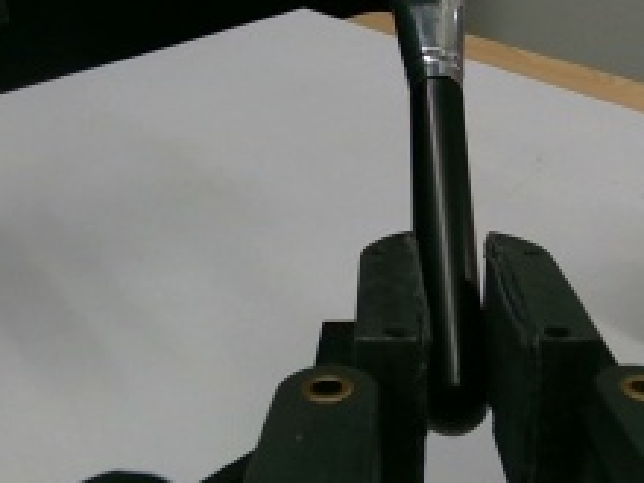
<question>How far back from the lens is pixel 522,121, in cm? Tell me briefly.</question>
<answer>Pixel 522,121 is at a depth of 40.2cm.</answer>
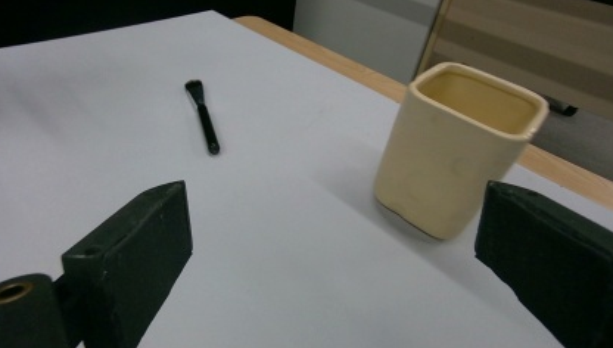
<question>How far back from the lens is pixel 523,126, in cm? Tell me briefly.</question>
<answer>Pixel 523,126 is at a depth of 22.9cm.</answer>
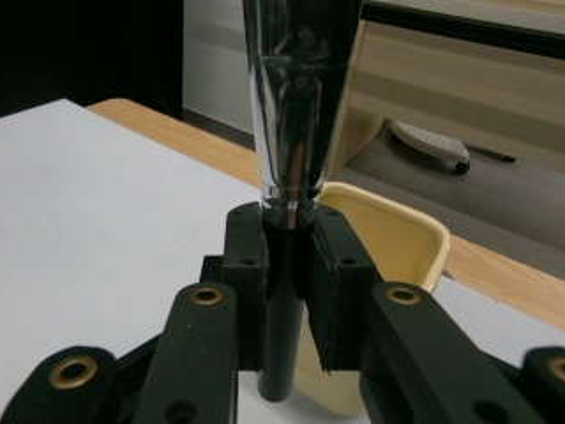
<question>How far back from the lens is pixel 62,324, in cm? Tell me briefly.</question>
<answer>Pixel 62,324 is at a depth of 25.7cm.</answer>
